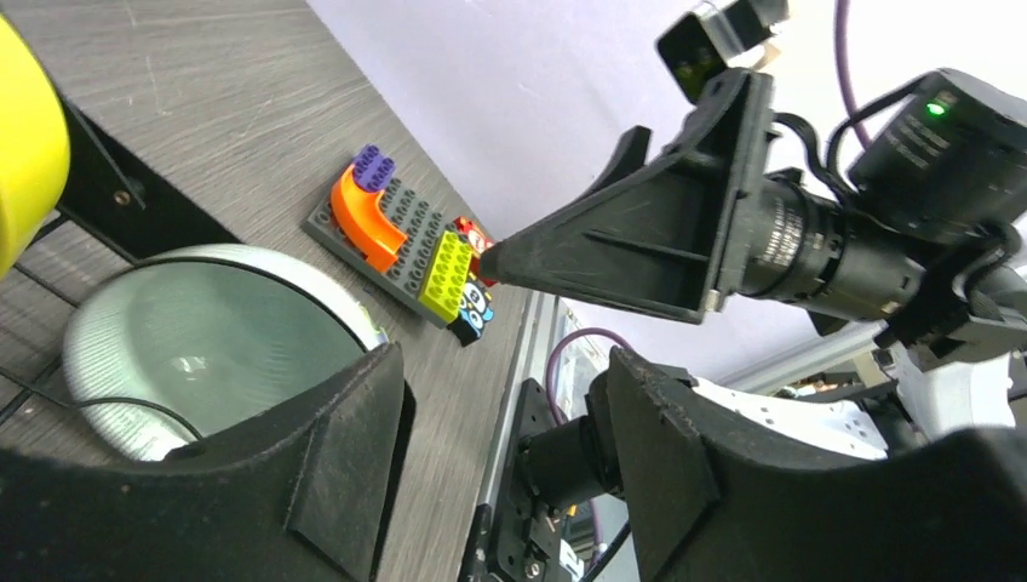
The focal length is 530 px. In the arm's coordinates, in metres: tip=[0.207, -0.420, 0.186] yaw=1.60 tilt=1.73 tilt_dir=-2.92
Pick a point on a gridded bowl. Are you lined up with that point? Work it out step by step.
Gridded bowl: pixel (219, 327)
Where the gripper would land if lowered straight down: (190, 553)
Error right in the picture ~ -0.051 m (as if seen from straight overhead; perspective puts the point's pixel right of the landing spot)
Error up in the picture ~ 0.045 m
Picture right, in the arm's axes = (cos(yaw), sin(yaw)) = (cos(1.60), sin(1.60)) = (-0.029, 1.000)
Picture up, in the arm's axes = (-sin(yaw), cos(yaw)) = (-1.000, -0.029)
Move = error right * picture right + error up * picture up = -0.051 * (-0.029, 1.000) + 0.045 * (-1.000, -0.029) = (-0.044, -0.052) m
Target = tip + move = (0.207, -0.420) + (-0.044, -0.052) = (0.163, -0.472) m
Length of the move = sqrt((-0.044)**2 + (-0.052)**2) = 0.068 m
Lined up (within 0.02 m)? 0.068 >= 0.02, so no
